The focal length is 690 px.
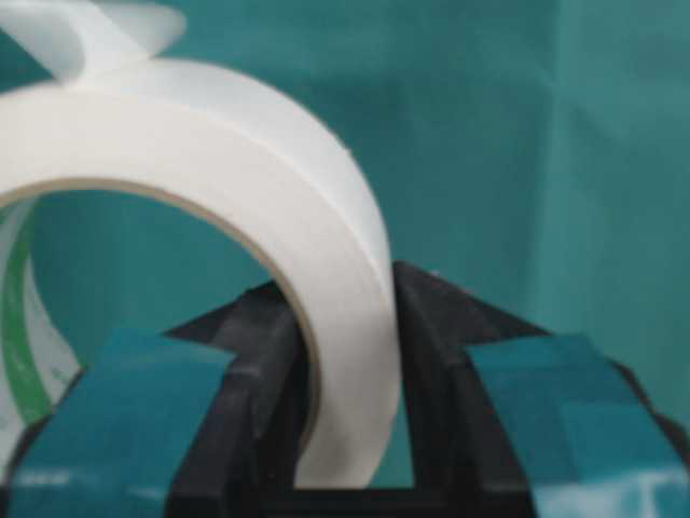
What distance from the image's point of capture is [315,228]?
0.121 metres

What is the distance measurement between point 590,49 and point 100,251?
23.3 centimetres

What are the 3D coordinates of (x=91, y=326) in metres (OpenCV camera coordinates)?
(-0.111, 0.033, 0.315)

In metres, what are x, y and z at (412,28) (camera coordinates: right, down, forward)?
(0.034, -0.098, 0.296)

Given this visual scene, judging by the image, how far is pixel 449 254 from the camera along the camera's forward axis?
1.027ft

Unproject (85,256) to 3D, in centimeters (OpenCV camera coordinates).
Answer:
(-11.1, 0.1, 30.7)

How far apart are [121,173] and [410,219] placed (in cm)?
20.8

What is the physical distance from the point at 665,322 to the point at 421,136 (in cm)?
14.4

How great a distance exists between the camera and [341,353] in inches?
5.13

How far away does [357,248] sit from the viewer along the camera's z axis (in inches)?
4.82

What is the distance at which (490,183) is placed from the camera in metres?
0.308

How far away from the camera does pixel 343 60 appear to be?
0.977 feet

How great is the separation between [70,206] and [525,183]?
20.3cm

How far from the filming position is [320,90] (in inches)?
11.75

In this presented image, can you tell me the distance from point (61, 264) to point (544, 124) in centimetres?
22.4

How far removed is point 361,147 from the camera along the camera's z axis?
1.003 feet

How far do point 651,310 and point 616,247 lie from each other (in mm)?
35

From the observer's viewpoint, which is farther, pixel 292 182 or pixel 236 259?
pixel 236 259

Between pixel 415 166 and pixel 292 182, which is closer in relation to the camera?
pixel 292 182

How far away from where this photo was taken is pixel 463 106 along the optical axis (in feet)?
0.991
